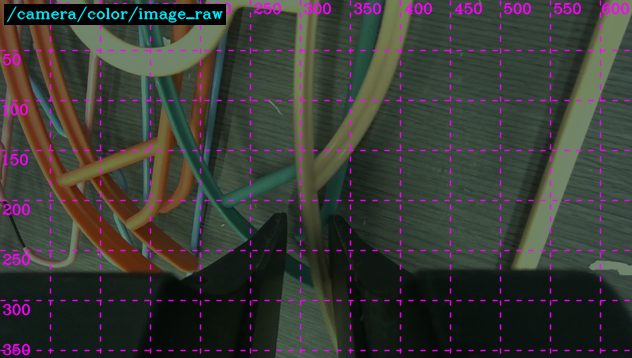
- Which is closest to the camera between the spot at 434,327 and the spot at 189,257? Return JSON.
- {"value": "spot at 434,327"}
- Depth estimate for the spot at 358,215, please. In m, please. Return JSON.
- {"value_m": 0.155}
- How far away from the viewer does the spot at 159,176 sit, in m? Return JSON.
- {"value_m": 0.146}
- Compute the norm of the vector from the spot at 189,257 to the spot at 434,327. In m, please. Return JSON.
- {"value_m": 0.161}
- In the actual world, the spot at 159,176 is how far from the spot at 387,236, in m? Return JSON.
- {"value_m": 0.109}
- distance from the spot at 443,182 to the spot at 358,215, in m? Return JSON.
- {"value_m": 0.041}
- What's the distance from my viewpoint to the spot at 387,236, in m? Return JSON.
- {"value_m": 0.154}
